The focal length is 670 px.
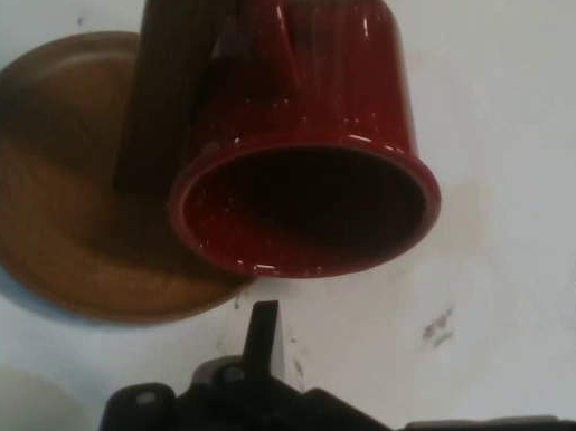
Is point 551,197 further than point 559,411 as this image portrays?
Yes

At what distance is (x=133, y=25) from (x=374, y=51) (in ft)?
0.569

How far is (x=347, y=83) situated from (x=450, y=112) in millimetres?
202

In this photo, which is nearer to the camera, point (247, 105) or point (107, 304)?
point (247, 105)

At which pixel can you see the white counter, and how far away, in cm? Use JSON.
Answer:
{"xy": [508, 157], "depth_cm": 40.5}

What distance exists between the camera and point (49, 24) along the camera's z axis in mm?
348

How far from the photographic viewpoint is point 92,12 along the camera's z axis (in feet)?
1.178

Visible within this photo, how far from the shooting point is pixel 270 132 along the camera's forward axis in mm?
208

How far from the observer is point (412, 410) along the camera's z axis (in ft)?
1.046

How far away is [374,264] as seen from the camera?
0.274 m

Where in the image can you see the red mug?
[318, 147]

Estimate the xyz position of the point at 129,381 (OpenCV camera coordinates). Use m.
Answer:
(-0.066, 0.069, 0.287)

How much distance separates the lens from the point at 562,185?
40.9cm

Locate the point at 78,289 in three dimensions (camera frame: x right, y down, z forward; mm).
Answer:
(-87, 31, 286)

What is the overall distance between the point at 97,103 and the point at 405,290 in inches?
6.97

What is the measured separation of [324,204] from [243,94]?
0.087 meters

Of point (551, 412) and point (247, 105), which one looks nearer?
point (247, 105)

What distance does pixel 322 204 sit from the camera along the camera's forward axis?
0.968 ft

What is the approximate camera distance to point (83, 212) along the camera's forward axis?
30.0 centimetres

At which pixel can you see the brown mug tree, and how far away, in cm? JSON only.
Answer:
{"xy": [178, 58], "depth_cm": 22.5}
